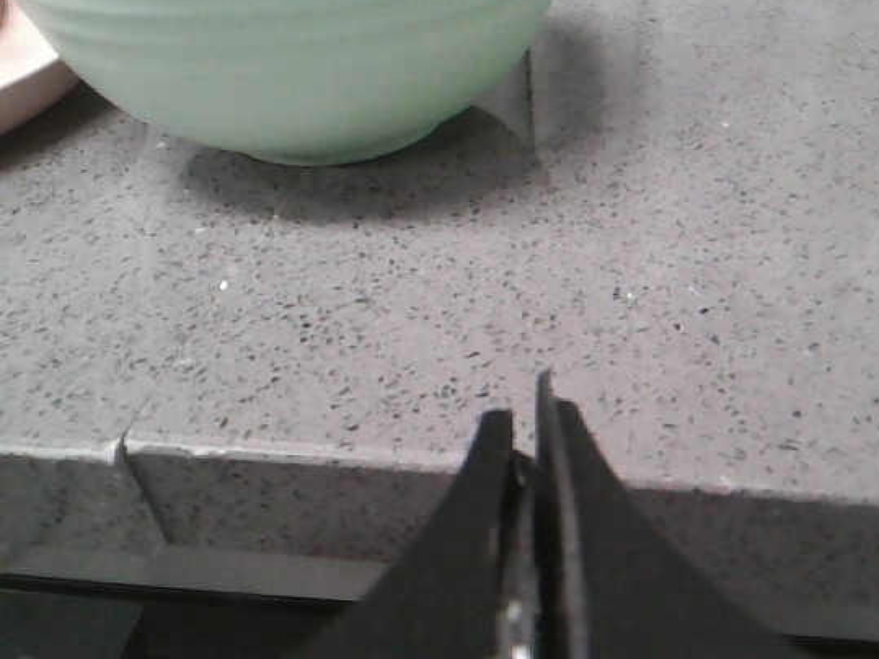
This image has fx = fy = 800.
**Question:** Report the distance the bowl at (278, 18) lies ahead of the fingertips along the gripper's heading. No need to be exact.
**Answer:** About 0.11m, forward only.

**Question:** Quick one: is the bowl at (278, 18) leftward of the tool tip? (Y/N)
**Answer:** Y

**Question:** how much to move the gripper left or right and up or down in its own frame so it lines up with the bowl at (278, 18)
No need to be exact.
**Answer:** The gripper should go 0.06m left and 0.05m up.

